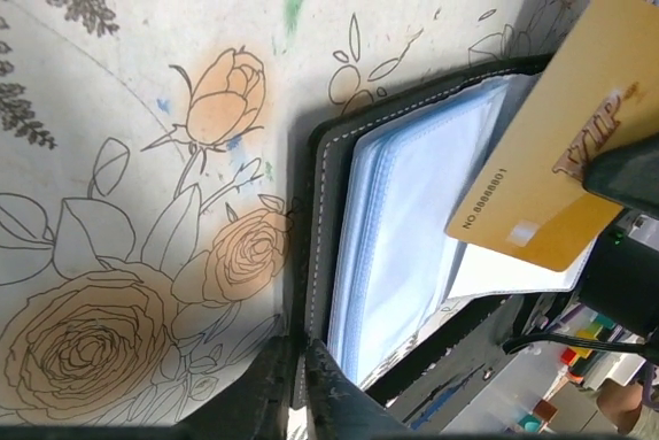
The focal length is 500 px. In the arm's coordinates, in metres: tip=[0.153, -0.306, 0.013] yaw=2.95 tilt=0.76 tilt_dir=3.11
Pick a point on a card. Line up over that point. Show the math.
Card: at (640, 74)
Spot straight below the gripper: (286, 335)
Offset right in the picture ≈ 0.109 m
Offset up in the picture ≈ 0.061 m
Picture right, in the arm's axes = (cos(yaw), sin(yaw)) = (cos(2.95), sin(2.95)) = (-0.982, 0.190)
Picture up, in the arm's axes = (-sin(yaw), cos(yaw)) = (-0.190, -0.982)
Move = offset right · picture right + offset up · picture up = 0.109 · (-0.982, 0.190) + 0.061 · (-0.190, -0.982) = (-0.119, -0.039) m
Goal = tip + move = (0.153, -0.306) + (-0.119, -0.039) = (0.034, -0.345) m
Distance to move = √((-0.119)² + (-0.039)²) = 0.125 m
Lined up before the move (within 0.02 m)? 0.125 ≥ 0.02, so no
